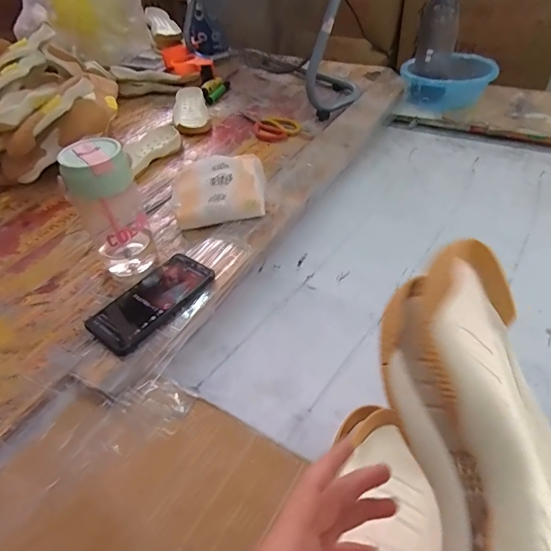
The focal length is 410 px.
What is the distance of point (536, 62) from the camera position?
1.604 m

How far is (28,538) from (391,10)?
2250mm

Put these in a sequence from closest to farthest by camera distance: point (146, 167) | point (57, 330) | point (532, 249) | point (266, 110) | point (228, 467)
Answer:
1. point (228, 467)
2. point (57, 330)
3. point (532, 249)
4. point (146, 167)
5. point (266, 110)

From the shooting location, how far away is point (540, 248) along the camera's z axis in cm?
66.4

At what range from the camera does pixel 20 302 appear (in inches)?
23.12

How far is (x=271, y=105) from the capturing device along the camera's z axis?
3.521ft

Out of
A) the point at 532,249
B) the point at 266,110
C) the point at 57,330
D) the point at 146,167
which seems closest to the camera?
the point at 57,330

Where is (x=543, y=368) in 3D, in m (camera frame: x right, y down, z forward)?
(0.328, 0.114, 0.502)

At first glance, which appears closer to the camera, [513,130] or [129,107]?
[513,130]

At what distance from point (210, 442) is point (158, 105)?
0.968 m

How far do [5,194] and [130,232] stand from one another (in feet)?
1.283

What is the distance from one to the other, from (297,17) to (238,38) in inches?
17.39

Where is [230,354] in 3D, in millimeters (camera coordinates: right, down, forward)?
(-61, 107, 555)

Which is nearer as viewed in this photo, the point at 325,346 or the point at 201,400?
the point at 201,400

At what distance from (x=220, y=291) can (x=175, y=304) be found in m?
0.069

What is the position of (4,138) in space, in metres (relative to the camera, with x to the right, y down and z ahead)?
(-0.519, -0.262, 0.784)

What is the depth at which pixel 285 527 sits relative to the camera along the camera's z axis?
0.735ft

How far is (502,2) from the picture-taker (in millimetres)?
1575

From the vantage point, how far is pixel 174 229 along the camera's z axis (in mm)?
693

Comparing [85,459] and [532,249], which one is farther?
[532,249]

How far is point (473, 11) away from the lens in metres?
1.639

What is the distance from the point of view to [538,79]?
1.646 meters

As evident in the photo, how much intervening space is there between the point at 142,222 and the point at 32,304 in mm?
192
